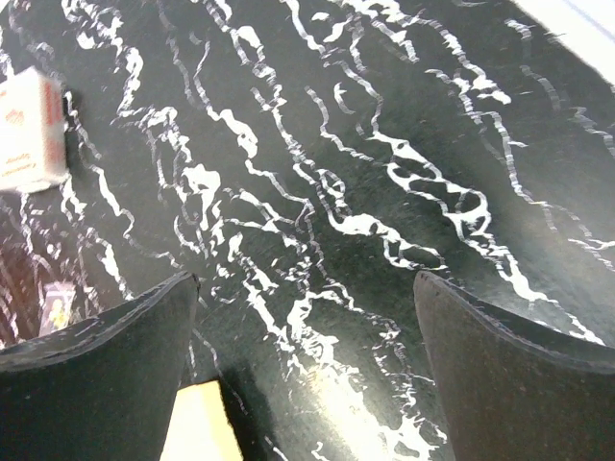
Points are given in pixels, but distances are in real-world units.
measured distance the spot at pixel 551,261 to the spot at pixel 350,59: 20 cm
the spot at pixel 350,59 z-depth: 29 cm
camera range to the spot at pixel 428,44: 27 cm
the spot at pixel 164,279 z distance from camera: 33 cm
depth at the spot at pixel 551,261: 23 cm
distance camera to the spot at pixel 567,253: 23 cm
